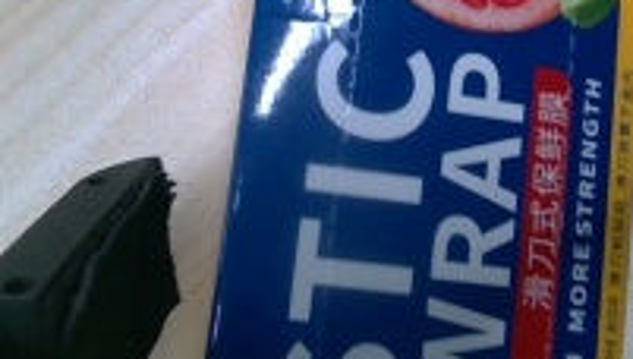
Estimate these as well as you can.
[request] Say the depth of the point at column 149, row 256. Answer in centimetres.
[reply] ~8.8 cm.
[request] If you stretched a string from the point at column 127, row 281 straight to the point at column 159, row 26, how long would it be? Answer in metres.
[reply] ~0.064 m.
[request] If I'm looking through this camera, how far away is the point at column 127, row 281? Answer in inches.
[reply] ~3.2 in.
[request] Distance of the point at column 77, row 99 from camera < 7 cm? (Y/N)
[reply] N.
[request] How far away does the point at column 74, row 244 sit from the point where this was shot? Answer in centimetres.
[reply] ~7.1 cm.
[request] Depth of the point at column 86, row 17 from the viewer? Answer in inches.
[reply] ~5.0 in.
